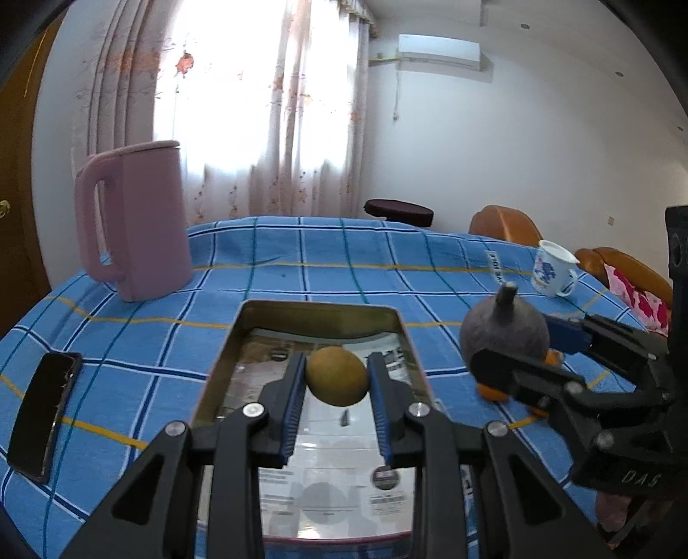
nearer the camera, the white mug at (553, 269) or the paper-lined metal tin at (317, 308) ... The paper-lined metal tin
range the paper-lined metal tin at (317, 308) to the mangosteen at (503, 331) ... 17.9 cm
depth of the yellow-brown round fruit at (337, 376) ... 10.2 cm
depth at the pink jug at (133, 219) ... 25.0 cm
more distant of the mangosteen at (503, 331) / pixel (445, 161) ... Pixel (445, 161)
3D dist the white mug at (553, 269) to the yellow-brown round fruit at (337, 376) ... 53.0 cm
